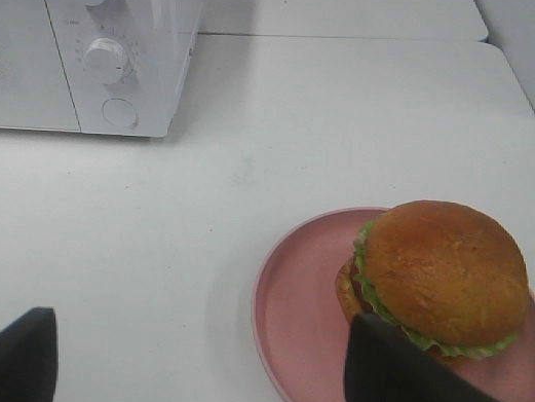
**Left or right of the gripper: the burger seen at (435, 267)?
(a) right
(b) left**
(a)

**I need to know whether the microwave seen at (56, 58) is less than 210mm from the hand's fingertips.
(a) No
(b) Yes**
(a)

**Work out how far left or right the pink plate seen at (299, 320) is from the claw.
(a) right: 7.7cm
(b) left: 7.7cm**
(a)

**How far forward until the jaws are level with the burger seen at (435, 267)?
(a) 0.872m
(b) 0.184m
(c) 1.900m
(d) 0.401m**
(b)

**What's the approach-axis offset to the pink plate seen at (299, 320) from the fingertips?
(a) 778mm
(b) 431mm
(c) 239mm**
(c)

